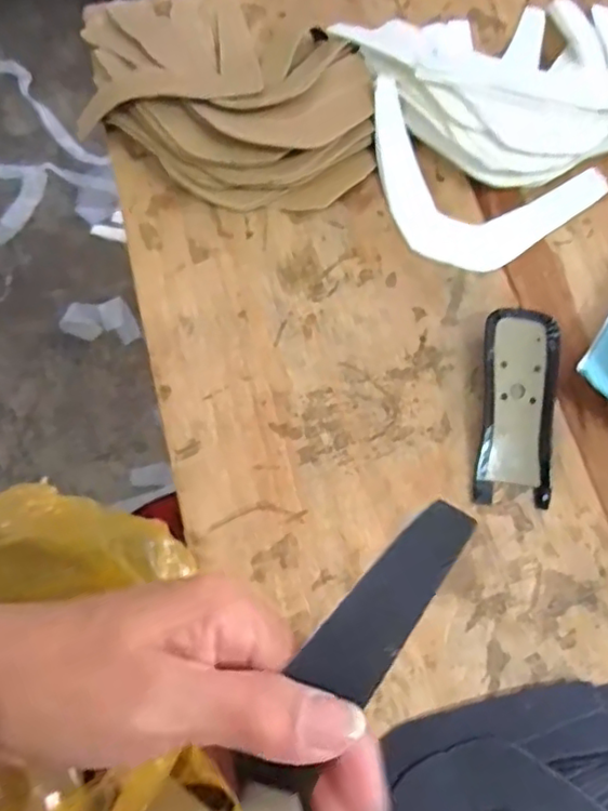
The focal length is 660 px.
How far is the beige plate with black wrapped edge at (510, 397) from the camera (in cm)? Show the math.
Opposite edges: (501, 309), (489, 505)
Actual size ≈ 11.8 cm
Size in the image = √((501 − 489)² + (505 − 309)²) = 196 px
Distance from the camera = focal length × actual size / size in the image = 660 × 11.8 / 196 = 39.7 cm
